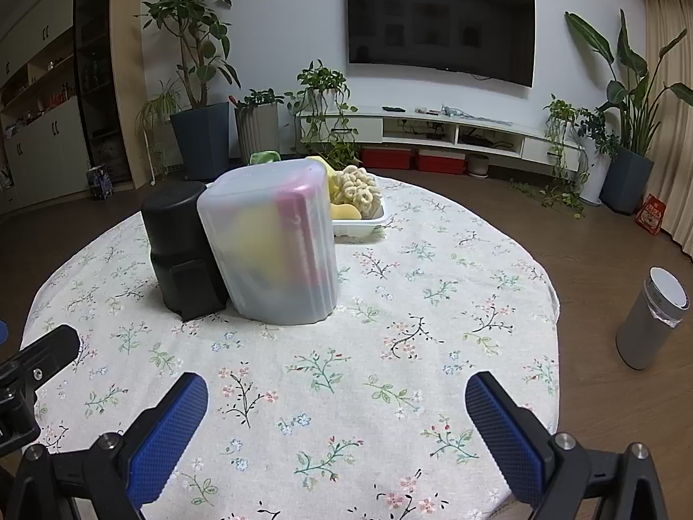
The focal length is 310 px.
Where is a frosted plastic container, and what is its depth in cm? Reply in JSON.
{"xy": [264, 217], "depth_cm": 22.5}
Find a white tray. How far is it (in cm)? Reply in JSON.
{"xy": [344, 226], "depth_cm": 37.6}
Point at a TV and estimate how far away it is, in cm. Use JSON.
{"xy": [466, 30], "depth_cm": 145.9}
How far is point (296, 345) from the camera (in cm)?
26.4
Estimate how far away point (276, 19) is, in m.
1.55
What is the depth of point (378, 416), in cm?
20.8
